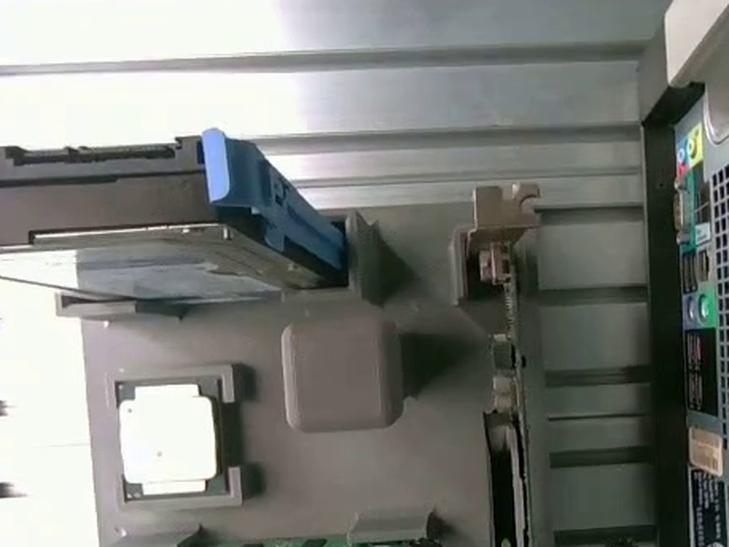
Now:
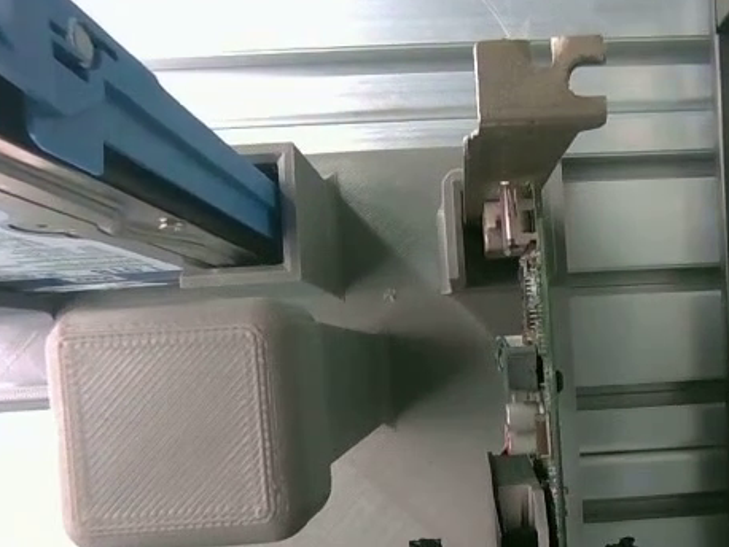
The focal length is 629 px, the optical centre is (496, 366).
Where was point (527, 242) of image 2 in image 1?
[505, 279]
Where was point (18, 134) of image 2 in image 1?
[260, 239]
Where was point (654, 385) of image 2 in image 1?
[601, 370]
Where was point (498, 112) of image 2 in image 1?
[485, 222]
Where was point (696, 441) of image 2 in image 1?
[631, 409]
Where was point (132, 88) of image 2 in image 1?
[294, 203]
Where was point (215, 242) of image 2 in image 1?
[311, 275]
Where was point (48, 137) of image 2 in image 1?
[270, 238]
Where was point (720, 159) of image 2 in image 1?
[644, 212]
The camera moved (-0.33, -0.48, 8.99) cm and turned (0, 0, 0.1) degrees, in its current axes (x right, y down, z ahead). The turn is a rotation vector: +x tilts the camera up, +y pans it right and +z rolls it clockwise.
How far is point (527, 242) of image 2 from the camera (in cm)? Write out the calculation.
Same point in image 1: (505, 279)
Lens distortion: small
With the camera's turn undone = (505, 279) rotated by (0, 0, -0.1) degrees = (505, 279)
Shift in y = 279 - 242 = 37 px
Pixels from centre = 279 - 366 = -87 px
Depth = (focal length * move down - pixels from centre * move ahead) / shift = (629 * (-0.48) - (-87) * 8.99) / 37 = (-301.92 - (-782.13)) / 37 = 480.21 / 37 = 13.0 cm
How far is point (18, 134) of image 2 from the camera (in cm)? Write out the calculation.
Same point in image 1: (260, 239)
Lens distortion: too large to triangulate
Estimated depth ~ 7.8 cm
